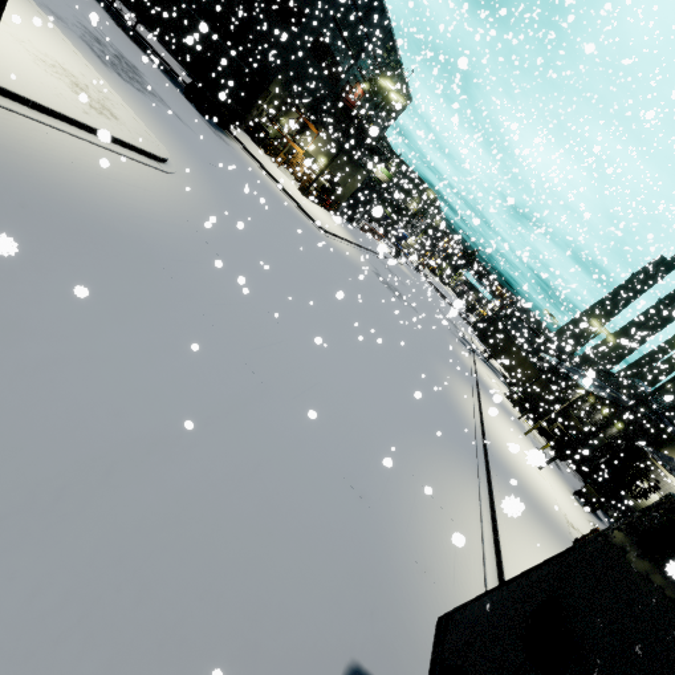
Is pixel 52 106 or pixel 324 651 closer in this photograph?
pixel 324 651

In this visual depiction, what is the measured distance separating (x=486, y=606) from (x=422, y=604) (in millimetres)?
3445

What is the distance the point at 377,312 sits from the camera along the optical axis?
23.8m

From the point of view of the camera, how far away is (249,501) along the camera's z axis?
19.4ft

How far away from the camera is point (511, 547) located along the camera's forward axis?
38.8 ft

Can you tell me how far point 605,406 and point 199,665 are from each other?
53.8 meters

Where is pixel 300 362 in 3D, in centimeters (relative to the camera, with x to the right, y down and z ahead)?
(-97, 68, 1086)

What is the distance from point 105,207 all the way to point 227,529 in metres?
7.41

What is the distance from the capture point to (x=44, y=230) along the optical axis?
6.94 m

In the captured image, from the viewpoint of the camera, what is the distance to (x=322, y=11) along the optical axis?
106ft

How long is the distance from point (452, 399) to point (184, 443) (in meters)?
18.1

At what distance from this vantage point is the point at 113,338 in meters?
6.27

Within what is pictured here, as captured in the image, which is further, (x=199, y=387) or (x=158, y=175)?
(x=158, y=175)

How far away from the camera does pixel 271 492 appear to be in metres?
6.41

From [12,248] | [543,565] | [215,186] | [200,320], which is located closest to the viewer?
[12,248]

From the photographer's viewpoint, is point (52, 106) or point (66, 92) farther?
point (66, 92)

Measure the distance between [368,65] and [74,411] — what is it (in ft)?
153

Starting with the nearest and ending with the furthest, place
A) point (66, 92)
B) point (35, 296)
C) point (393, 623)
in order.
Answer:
point (35, 296) < point (393, 623) < point (66, 92)

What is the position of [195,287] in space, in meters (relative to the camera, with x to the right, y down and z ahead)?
(-3.22, -1.12, 9.53)

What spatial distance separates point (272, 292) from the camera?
43.2 feet

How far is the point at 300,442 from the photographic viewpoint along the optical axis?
8.08m

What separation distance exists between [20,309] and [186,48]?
1139 inches

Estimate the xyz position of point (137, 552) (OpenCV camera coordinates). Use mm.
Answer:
(-2072, 2226, 4200)
